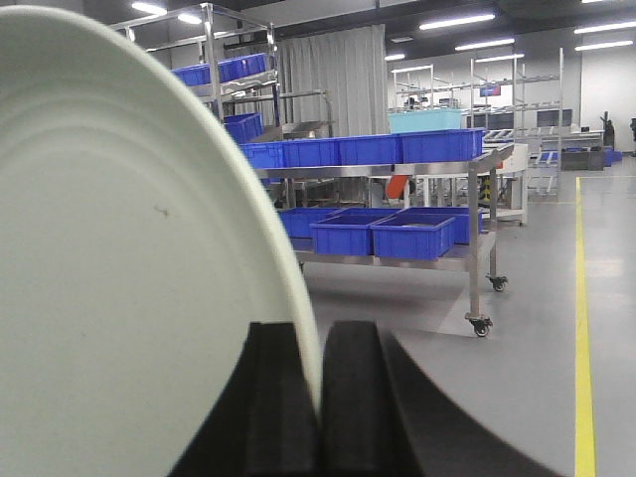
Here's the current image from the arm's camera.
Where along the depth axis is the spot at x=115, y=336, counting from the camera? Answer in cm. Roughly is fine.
Roughly 18 centimetres.
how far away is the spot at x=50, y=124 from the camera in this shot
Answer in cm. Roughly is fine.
Depth: 17 centimetres.
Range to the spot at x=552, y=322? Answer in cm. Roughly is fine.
About 248 centimetres from the camera.
